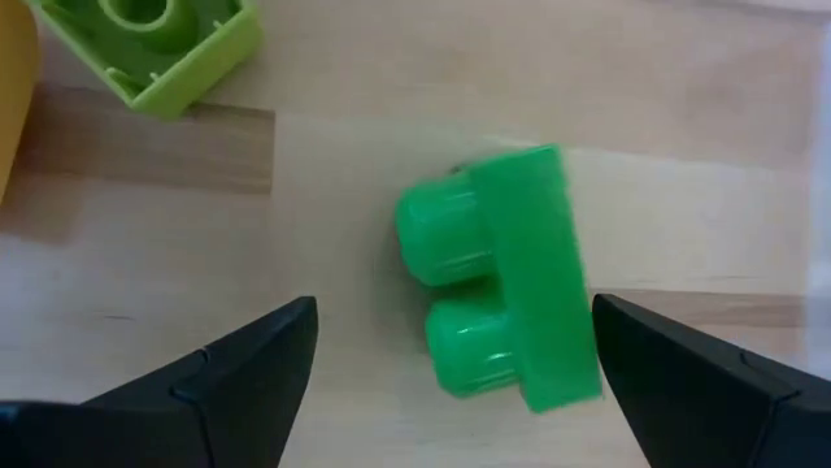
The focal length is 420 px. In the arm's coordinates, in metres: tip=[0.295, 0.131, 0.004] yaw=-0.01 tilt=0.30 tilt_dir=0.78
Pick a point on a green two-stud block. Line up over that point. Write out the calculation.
Green two-stud block: pixel (507, 286)
Spot straight below the gripper: (458, 311)
Error right in the picture ≈ 0.009 m
Error up in the picture ≈ 0.008 m
Picture right, in the arm's axes = (cos(yaw), sin(yaw)) = (cos(-0.01), sin(-0.01)) = (1.000, -0.010)
Picture up, in the arm's axes = (-sin(yaw), cos(yaw)) = (0.010, 1.000)
Move = error right * picture right + error up * picture up = 0.009 * (1.000, -0.010) + 0.008 * (0.010, 1.000) = (0.009, 0.008) m
Target = tip + move = (0.295, 0.131) + (0.009, 0.008) = (0.304, 0.139) m
Distance to move = sqrt(0.009^2 + 0.008^2) = 0.012 m
Lined up before moving (within 0.02 m)? 0.012 < 0.02, so yes
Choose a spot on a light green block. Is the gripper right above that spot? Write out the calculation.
Light green block: pixel (156, 46)
Spot straight below the gripper: (458, 311)
Error right in the picture ≈ -0.068 m
Error up in the picture ≈ 0.062 m
Picture right, in the arm's axes = (cos(yaw), sin(yaw)) = (cos(-0.01), sin(-0.01)) = (1.000, -0.010)
Picture up, in the arm's axes = (-sin(yaw), cos(yaw)) = (0.010, 1.000)
Move = error right * picture right + error up * picture up = -0.068 * (1.000, -0.010) + 0.062 * (0.010, 1.000) = (-0.067, 0.063) m
Target = tip + move = (0.295, 0.131) + (-0.067, 0.063) = (0.228, 0.194) m
Distance to move = sqrt((-0.067)^2 + 0.063^2) = 0.092 m
Lined up (within 0.02 m)? 0.092 >= 0.02, so no
